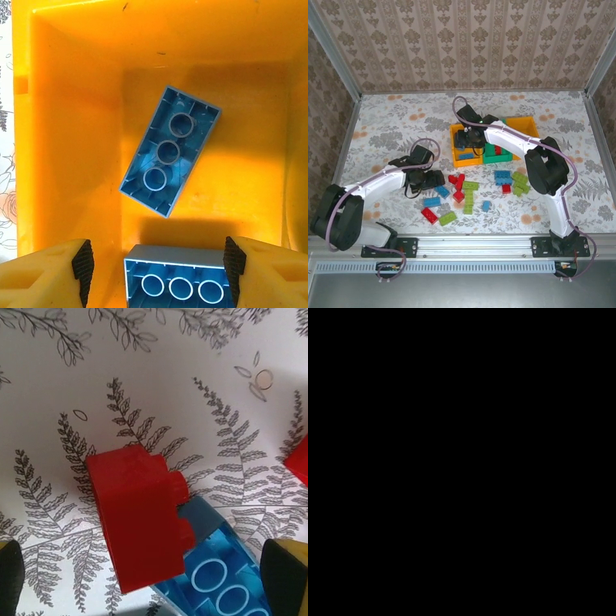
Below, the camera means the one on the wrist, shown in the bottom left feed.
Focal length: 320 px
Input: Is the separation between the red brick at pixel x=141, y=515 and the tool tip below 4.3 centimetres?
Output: Yes.
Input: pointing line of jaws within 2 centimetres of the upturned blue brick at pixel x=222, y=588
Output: No.
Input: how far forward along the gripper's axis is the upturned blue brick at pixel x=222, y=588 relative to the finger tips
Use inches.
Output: Around 0.3 inches forward.
